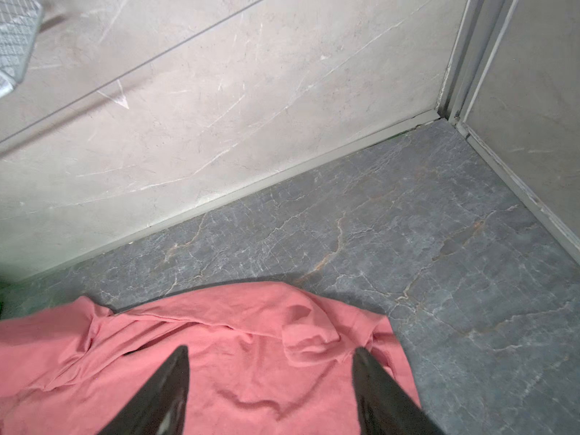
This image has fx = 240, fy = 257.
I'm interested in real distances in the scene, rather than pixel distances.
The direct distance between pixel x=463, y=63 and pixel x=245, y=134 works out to 32 cm.
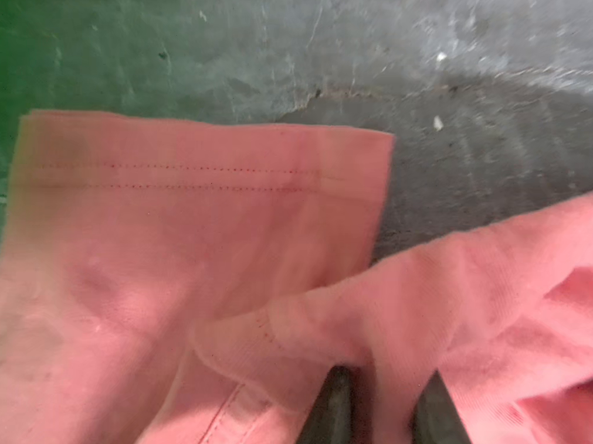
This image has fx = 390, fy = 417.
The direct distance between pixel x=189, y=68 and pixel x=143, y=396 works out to 11 cm.
